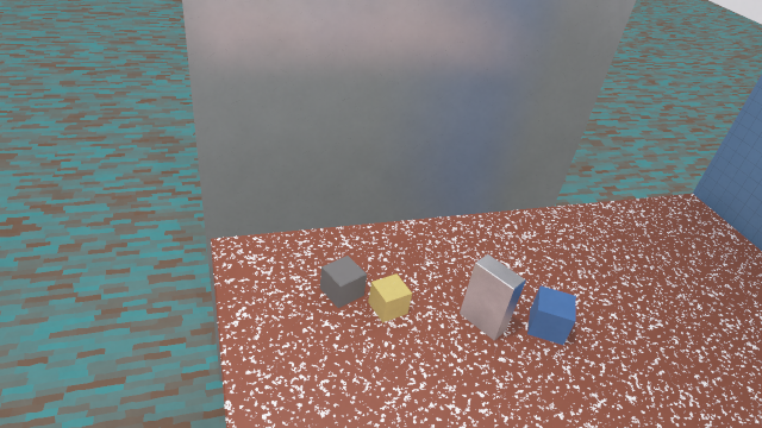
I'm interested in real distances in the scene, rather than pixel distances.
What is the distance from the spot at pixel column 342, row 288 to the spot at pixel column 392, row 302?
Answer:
Roughly 6 centimeters.
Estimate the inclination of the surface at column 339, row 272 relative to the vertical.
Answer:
Roughly 89°.
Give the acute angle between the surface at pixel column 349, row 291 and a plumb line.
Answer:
Roughly 0°.
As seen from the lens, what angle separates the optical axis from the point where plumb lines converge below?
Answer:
Roughly 52°.
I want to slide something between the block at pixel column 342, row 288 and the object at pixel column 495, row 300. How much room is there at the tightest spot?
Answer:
Roughly 12 centimeters.
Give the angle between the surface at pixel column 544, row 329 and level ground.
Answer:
Roughly 90°.
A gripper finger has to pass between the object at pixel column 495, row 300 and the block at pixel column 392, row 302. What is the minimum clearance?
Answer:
Roughly 6 centimeters.
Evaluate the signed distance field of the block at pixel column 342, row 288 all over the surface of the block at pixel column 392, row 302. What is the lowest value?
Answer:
Roughly 1 centimeter.
